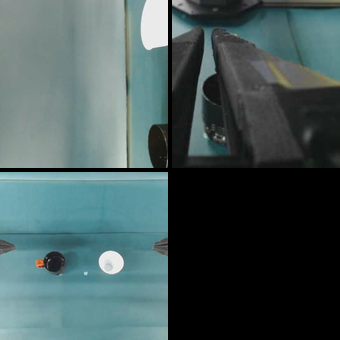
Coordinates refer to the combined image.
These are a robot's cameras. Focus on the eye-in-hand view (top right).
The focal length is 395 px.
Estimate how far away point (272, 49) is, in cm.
68.7
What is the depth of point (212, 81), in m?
0.516
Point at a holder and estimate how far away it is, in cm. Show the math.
Location: (216, 115)
Opposite edges: (207, 77), (216, 142)
Size in the image = √((216 - 207)² + (142 - 77)²) = 66 px
Real size ≈ 8.1 cm
Depth = focal length · real size / size in the image = 395 · 8.1 / 66 = 48.5 cm
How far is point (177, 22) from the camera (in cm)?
76.7
